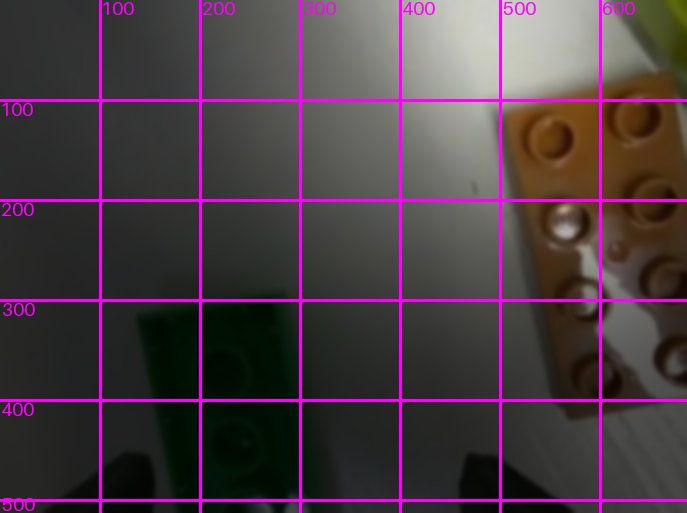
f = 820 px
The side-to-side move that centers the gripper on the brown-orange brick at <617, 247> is 6.1 centimetres to the right.
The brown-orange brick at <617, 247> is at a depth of 15.9 centimetres.
